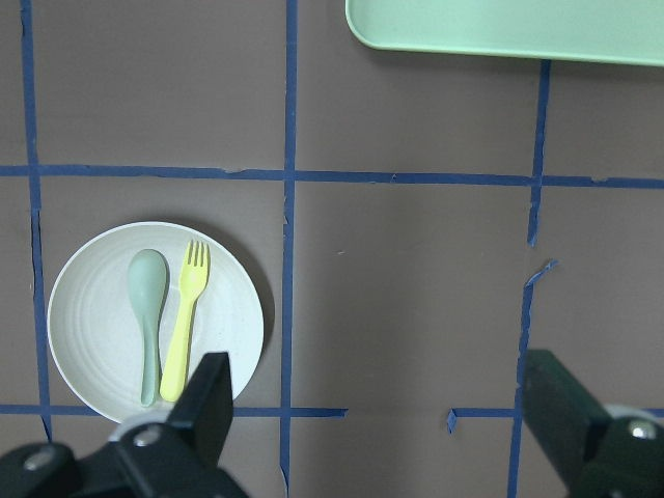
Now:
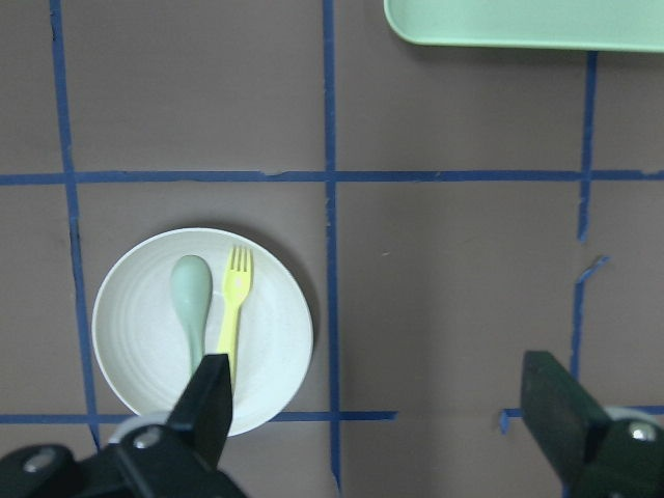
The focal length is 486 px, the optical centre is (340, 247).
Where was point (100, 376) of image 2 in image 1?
[53, 366]
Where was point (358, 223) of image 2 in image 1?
[314, 222]
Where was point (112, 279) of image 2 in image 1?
[69, 270]
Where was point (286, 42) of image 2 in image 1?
[248, 44]
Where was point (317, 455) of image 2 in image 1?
[270, 454]
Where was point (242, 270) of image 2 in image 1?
[198, 265]
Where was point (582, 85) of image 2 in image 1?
[534, 94]
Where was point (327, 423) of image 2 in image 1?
[277, 419]
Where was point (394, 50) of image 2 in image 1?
[352, 55]
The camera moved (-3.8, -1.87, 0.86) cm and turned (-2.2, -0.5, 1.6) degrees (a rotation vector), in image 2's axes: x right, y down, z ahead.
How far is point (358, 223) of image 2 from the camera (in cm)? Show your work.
Same point in image 1: (314, 222)
Lens distortion: small
With the camera's turn undone = (314, 222) rotated by (2.2, 0.5, -1.6) degrees = (317, 204)
Disparity in x = 317 − 358 = -41 px
Pixels from centre = 317 − 340 = -23 px
Depth = (focal length × move right − pixels from centre × move ahead) ÷ disparity = (486 × (-3.8) − (-23) × 0.86) ÷ (-41) = (-1846.8 − (-19.78)) ÷ (-41) = -1827.02 ÷ (-41) = 44.6 cm
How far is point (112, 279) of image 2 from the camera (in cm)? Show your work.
Same point in image 1: (69, 270)
Lens distortion: small
With the camera's turn undone = (69, 270) rotated by (2.2, 0.5, -1.6) degrees = (75, 259)
Disparity in x = 75 − 112 = -37 px
Pixels from centre = 75 − 340 = -265 px
Depth = (focal length × move right − pixels from centre × move ahead) ÷ disparity = (486 × (-3.8) − (-265) × 0.86) ÷ (-37) = (-1846.8 − (-227.9)) ÷ (-37) = -1618.9 ÷ (-37) = 43.8 cm
